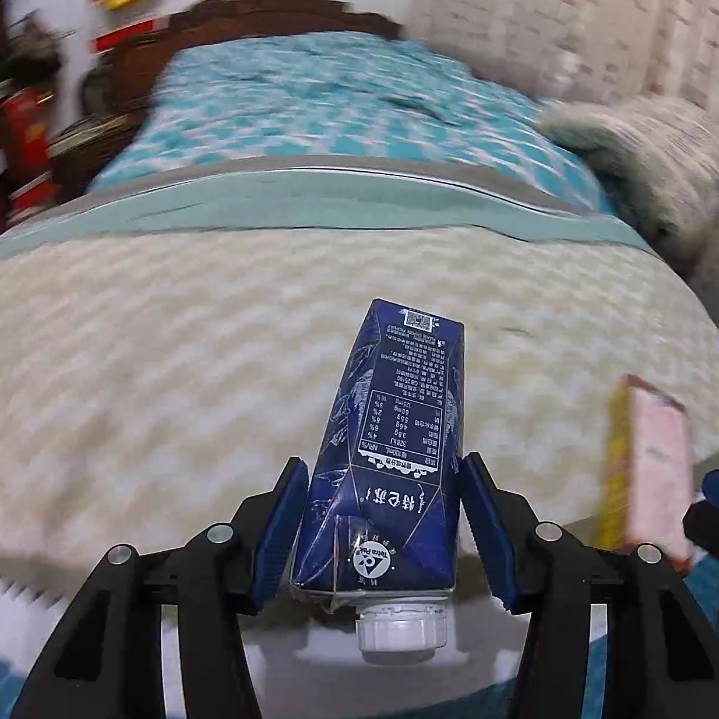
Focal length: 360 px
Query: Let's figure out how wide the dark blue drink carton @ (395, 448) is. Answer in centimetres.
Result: 4 cm
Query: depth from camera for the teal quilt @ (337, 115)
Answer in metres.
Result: 0.61 m
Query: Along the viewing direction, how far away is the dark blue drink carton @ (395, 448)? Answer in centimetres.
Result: 11 cm
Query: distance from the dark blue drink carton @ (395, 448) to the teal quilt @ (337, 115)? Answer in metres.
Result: 0.78 m
